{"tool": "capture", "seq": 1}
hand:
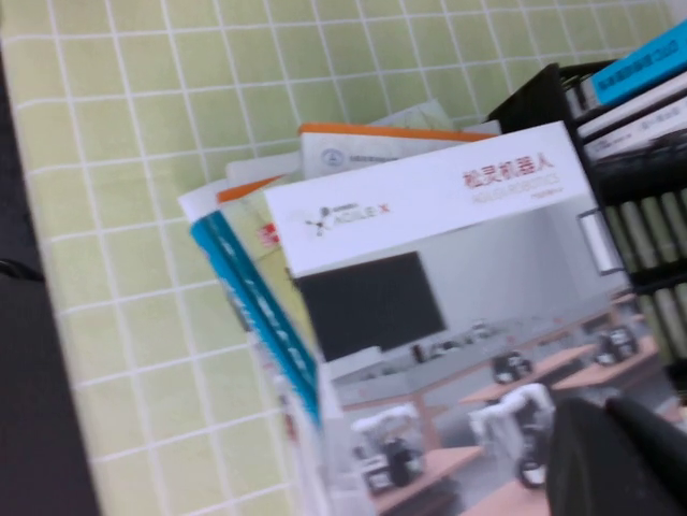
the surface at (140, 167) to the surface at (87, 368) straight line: 14.3 centimetres.
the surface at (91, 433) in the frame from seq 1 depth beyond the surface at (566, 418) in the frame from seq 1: 31.1 centimetres.
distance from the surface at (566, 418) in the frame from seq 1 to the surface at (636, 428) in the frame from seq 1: 1.1 centimetres.
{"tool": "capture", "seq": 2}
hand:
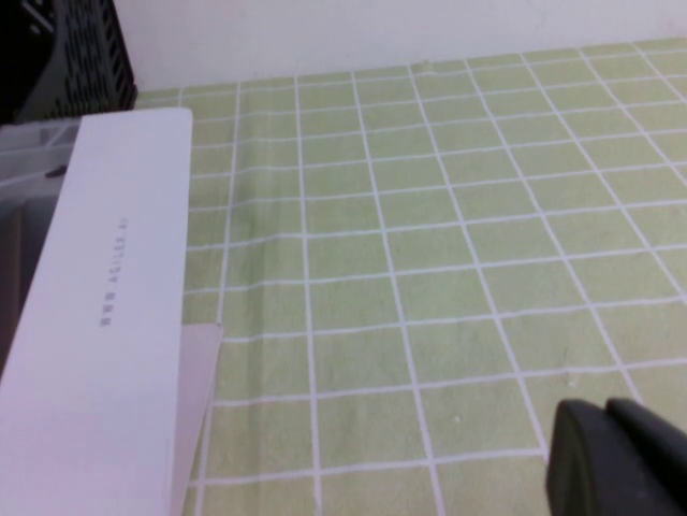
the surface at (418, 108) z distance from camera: 43.2 centimetres.
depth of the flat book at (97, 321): 17.7 centimetres.
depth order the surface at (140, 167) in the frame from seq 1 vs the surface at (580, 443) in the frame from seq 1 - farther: The surface at (140, 167) in the frame from seq 1.
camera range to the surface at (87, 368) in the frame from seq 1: 42.4 centimetres.
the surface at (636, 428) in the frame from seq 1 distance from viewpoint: 10.0 centimetres.
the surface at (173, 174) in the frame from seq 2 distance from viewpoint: 22.5 centimetres.
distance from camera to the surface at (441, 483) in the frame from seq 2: 24.0 centimetres.
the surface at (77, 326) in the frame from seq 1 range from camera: 42.7 centimetres.
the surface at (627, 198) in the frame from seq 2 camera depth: 35.1 centimetres.
